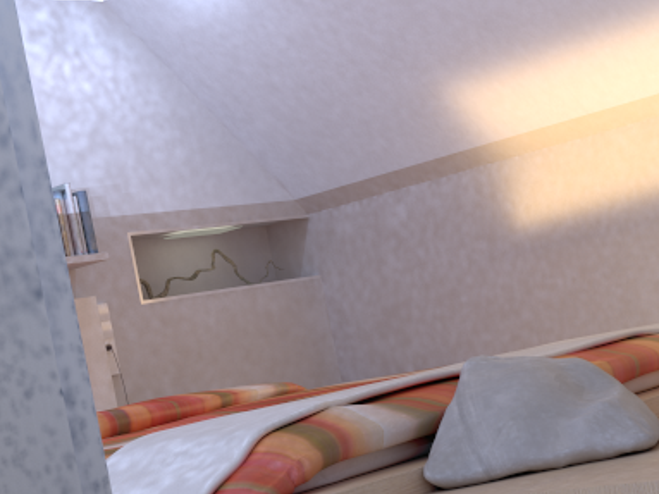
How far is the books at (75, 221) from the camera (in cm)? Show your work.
Edge pixels: (68, 184), (83, 256)
Real size ≈ 28.3 cm
Size in pixels = √((83 - 68)² + (256 - 184)²) = 74 px
Focal length ≈ 1530 px
Depth = focal length × real size / size in pixels = 1530 × 28.3 / 74 = 585.1 cm
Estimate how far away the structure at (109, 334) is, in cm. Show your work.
Edge pixels: (102, 302), (114, 374)
Real size ≈ 29.0 cm
Size in pixels = √((114 - 102)² + (374 - 302)²) = 73 px
Depth = focal length × real size / size in pixels = 1530 × 29.0 / 73 = 607.8 cm
